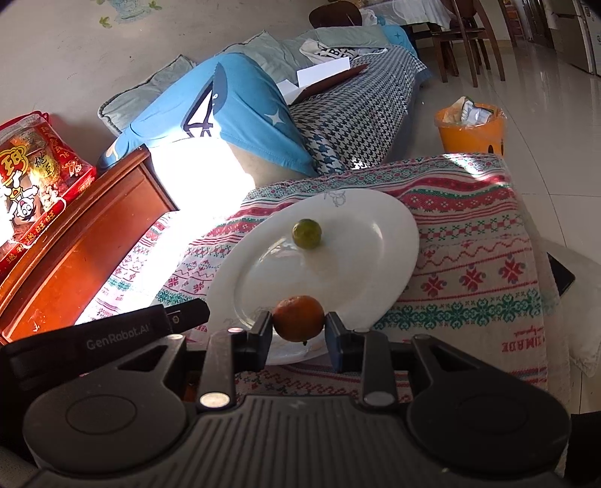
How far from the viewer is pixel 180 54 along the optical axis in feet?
2.869

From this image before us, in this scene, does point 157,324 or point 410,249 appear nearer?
point 157,324

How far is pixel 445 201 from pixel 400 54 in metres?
1.451

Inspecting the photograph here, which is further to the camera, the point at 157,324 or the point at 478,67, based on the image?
the point at 478,67

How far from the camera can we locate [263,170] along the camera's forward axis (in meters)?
0.404

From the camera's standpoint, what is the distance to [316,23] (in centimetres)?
147.1

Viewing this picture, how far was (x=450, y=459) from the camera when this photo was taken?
0.034m

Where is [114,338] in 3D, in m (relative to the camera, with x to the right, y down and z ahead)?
(-0.072, 0.034, 0.089)

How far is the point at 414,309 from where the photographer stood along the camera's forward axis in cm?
17.3

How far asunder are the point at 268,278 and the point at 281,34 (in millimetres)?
1742

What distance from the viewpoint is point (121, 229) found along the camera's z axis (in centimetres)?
46.0

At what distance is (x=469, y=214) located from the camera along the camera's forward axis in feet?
0.678

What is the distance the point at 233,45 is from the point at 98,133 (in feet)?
2.255

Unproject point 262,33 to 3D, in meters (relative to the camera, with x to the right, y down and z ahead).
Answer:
(-0.178, -1.150, 1.133)

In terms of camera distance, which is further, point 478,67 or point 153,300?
point 478,67

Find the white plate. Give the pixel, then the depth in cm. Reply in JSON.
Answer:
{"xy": [375, 240], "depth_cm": 22.9}

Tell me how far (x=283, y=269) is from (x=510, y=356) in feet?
0.659

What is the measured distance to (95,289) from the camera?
411 mm
